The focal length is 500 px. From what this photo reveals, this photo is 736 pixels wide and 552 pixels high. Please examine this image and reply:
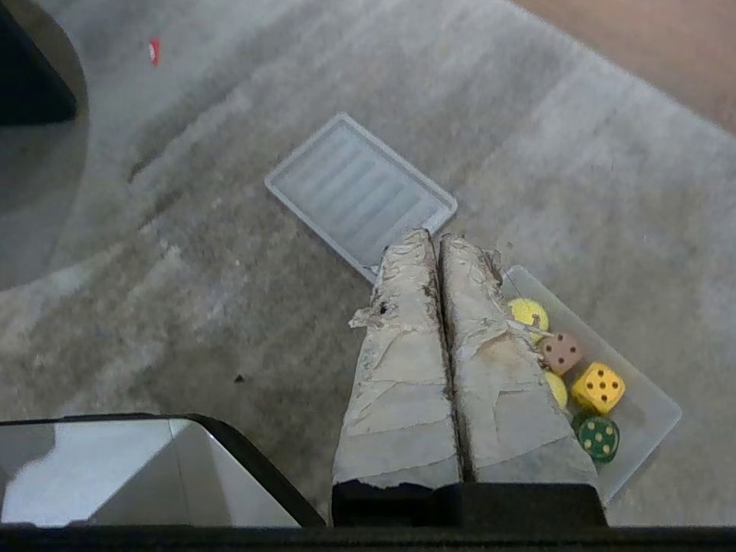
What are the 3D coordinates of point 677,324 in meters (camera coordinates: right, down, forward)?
(0.429, 0.068, 0.659)

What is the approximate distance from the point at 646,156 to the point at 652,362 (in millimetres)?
328

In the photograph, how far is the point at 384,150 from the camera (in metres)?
0.809

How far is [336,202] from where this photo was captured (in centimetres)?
79.4

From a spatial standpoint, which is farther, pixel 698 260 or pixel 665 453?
pixel 698 260

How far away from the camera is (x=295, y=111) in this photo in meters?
0.870

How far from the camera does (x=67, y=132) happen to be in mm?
923

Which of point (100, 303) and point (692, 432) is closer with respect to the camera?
point (692, 432)

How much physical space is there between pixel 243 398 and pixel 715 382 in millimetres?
647

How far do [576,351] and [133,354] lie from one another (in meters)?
0.636

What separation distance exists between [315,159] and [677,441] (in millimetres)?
672

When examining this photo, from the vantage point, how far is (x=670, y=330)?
25.90 inches

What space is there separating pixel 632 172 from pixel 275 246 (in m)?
0.572

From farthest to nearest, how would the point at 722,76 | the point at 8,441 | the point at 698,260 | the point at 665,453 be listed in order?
the point at 722,76, the point at 698,260, the point at 665,453, the point at 8,441

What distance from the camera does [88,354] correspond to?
766mm

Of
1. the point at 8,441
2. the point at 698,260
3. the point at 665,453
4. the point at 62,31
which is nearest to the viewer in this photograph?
the point at 8,441

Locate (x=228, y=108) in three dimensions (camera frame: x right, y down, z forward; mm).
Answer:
(-251, -300, 892)

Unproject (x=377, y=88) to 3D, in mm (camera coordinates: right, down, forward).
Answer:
(16, -329, 864)

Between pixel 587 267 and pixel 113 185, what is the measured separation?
790 millimetres

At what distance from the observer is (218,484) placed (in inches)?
17.13

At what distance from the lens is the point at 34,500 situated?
1.484 ft

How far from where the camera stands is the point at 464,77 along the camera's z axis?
850 mm
